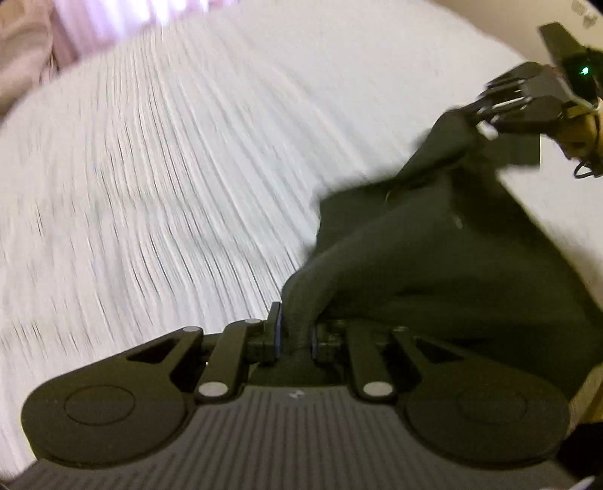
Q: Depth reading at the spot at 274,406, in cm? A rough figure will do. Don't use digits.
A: Six centimetres.
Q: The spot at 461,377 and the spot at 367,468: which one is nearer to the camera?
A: The spot at 367,468.
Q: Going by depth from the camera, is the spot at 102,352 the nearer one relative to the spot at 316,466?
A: No.
